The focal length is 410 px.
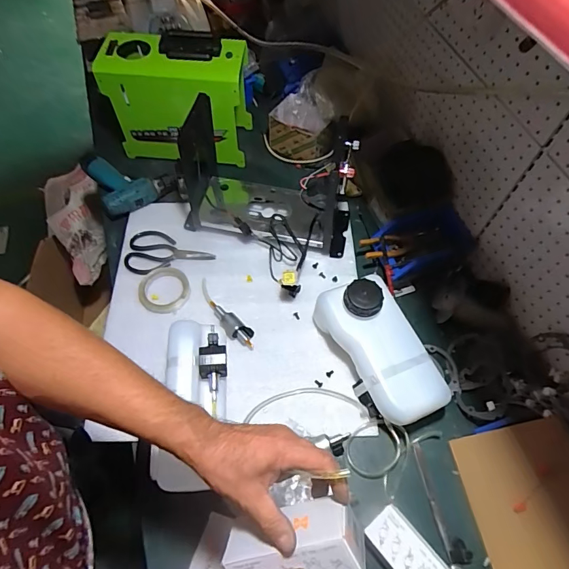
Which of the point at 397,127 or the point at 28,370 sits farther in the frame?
the point at 397,127

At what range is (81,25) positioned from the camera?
1.109 m

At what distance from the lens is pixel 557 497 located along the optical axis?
60.3cm

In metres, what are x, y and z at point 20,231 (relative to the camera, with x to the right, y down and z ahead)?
(-1.061, -0.212, 1.650)

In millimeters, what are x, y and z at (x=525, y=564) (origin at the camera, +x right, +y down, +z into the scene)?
(350, 406, 597)

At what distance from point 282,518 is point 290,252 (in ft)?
1.884

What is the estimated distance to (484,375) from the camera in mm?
739

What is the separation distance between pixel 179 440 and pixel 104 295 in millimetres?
1007

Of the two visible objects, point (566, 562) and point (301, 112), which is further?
point (301, 112)

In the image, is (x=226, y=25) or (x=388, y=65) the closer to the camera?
(x=388, y=65)

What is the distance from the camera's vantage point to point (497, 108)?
2.321ft

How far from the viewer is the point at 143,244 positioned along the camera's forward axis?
88.8 cm

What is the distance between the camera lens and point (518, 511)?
24.63 inches

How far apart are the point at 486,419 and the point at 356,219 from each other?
1.641ft

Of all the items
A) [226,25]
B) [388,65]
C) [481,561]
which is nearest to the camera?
[481,561]

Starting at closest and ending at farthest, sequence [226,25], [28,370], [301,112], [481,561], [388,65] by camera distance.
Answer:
[28,370] → [481,561] → [388,65] → [301,112] → [226,25]

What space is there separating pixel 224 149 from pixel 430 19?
0.506 meters

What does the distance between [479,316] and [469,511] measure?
1.089ft

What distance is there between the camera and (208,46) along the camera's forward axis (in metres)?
0.842

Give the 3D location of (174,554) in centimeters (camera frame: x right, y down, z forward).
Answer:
(-17.0, 41.5, 63.2)

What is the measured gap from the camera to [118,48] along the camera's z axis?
2.782 feet

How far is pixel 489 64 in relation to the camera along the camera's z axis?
0.711m

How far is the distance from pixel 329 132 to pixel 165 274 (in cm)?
52.2
